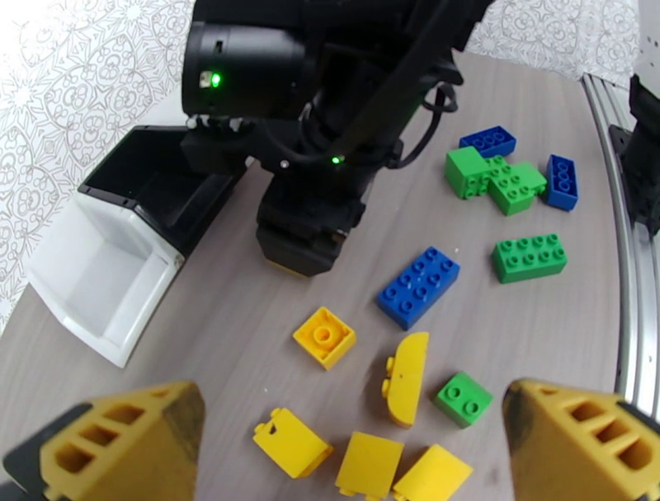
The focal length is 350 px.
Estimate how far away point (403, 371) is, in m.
0.206
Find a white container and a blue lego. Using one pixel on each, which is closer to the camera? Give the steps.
White container: at (108, 280), depth ≈ 31.5 cm
Blue lego: at (417, 287), depth ≈ 25.2 cm
Compare the depths: 25.2 < 31.5
Closer: blue lego
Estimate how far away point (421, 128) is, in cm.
40.3
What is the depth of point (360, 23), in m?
0.124
